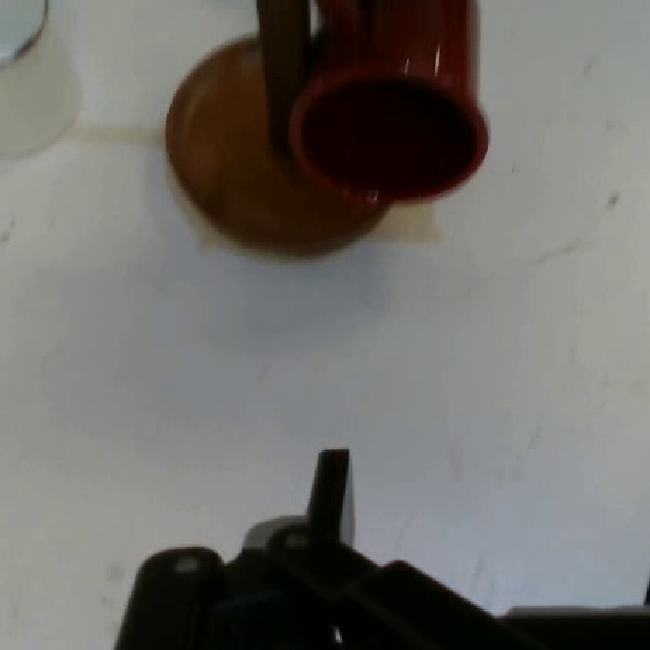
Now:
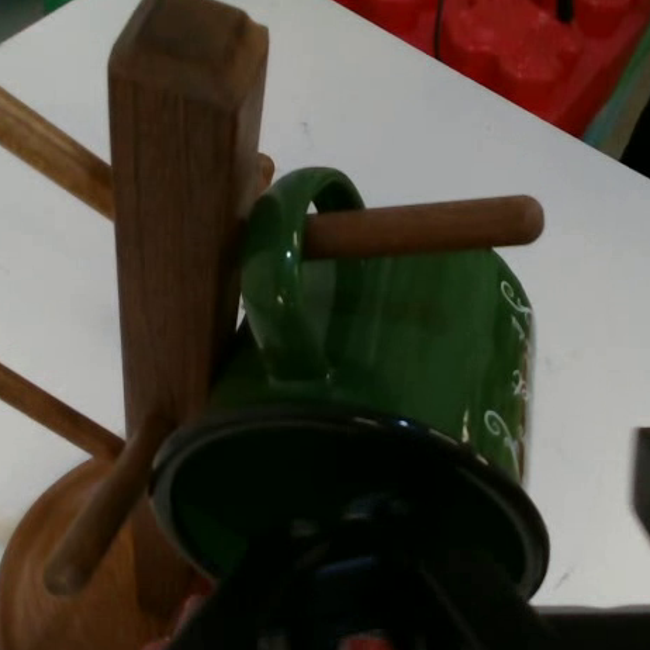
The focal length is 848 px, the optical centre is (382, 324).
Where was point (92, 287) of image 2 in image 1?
out of view
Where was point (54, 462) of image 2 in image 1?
[171, 86]
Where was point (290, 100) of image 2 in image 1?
out of view
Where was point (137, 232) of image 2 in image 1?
out of view
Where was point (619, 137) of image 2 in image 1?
out of view
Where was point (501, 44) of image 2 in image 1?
out of view
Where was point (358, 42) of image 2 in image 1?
out of view
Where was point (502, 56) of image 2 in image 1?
out of view
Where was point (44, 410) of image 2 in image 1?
out of view
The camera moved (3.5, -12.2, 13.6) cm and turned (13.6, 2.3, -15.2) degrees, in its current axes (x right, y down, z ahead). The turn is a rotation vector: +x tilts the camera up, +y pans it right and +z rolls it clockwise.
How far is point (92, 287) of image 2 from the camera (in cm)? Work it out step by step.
Match in image 1: out of view, so can't triangulate
Depth by eye ≈ 48.9 cm
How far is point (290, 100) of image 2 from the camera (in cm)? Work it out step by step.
Match in image 1: out of view, so can't triangulate
Depth by eye ≈ 61.3 cm
